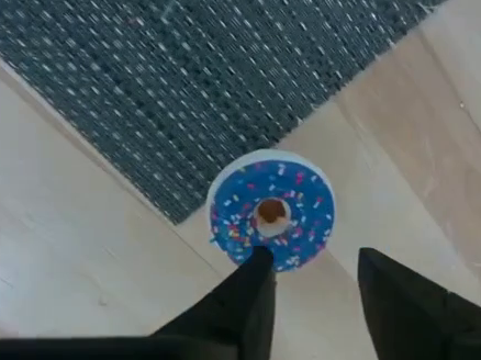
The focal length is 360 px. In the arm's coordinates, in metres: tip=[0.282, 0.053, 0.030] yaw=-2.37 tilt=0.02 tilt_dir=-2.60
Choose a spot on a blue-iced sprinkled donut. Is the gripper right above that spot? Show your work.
Blue-iced sprinkled donut: pixel (283, 180)
Spot straight below the gripper: (311, 234)
Gap right in the picture ≈ -0.009 m
Gap up in the picture ≈ 0.020 m
Picture right, in the arm's axes = (cos(yaw), sin(yaw)) = (cos(-2.37), sin(-2.37)) = (-0.717, -0.697)
Picture up, in the arm's axes = (-sin(yaw), cos(yaw)) = (0.697, -0.717)
Move = gap right × picture right + gap up × picture up = -0.009 × (-0.717, -0.697) + 0.020 × (0.697, -0.717) = (0.020, -0.008) m
Target = tip + move = (0.282, 0.053) + (0.020, -0.008) = (0.302, 0.045) m
Length of the move = √(0.020² + (-0.008)²) = 0.022 m
Lined up (within 0.02 m)? 0.022 ≥ 0.02, so no
